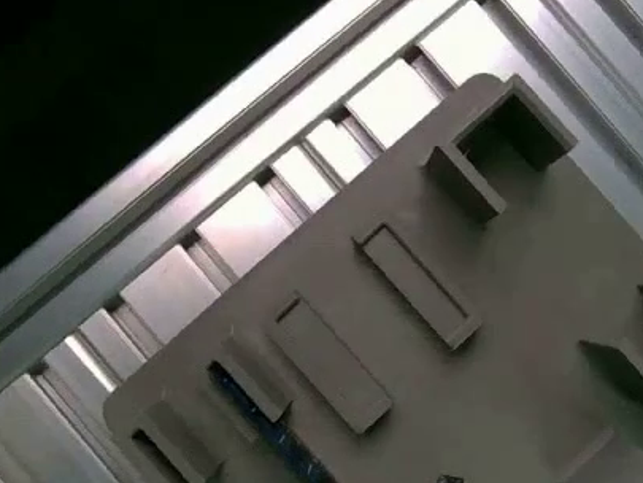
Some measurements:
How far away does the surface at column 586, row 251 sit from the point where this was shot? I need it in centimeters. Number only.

24.3

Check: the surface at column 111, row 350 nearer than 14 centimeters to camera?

no

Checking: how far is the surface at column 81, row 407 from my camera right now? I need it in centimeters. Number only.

26.1

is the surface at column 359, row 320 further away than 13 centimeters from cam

yes

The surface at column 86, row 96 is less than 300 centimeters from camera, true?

yes

